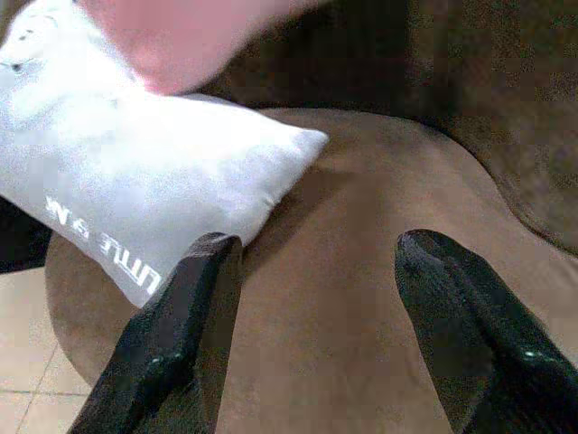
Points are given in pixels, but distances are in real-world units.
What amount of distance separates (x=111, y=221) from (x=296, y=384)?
232 millimetres

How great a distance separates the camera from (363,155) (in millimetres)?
494

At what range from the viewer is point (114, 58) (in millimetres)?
391

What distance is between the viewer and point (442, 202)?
43.0cm

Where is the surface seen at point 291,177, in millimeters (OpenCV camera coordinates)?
(3, -35, 357)

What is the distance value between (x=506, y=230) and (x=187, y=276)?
0.419 m

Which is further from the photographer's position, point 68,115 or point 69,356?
point 69,356

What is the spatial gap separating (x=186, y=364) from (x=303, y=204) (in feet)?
1.290

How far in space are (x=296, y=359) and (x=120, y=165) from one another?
0.245 metres

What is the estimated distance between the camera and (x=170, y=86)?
0.375m

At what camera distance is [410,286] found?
0.311 feet

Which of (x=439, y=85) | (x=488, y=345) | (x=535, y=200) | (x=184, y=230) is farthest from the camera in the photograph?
(x=439, y=85)

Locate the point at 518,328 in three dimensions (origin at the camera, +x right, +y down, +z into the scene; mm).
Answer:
(38, 19, 60)

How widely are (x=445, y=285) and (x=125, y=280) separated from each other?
0.346 metres

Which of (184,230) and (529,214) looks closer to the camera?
(184,230)

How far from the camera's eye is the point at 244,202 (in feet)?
1.079

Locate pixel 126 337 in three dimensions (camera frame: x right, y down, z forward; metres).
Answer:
(-0.028, 0.021, 0.064)

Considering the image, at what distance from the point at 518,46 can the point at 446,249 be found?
0.404 metres

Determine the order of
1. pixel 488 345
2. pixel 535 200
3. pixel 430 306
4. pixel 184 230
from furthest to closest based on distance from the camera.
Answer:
pixel 535 200
pixel 184 230
pixel 430 306
pixel 488 345

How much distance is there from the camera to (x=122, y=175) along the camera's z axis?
32.8 centimetres

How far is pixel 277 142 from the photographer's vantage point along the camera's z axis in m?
0.355

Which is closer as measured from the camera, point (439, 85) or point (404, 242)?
point (404, 242)

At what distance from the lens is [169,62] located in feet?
1.191
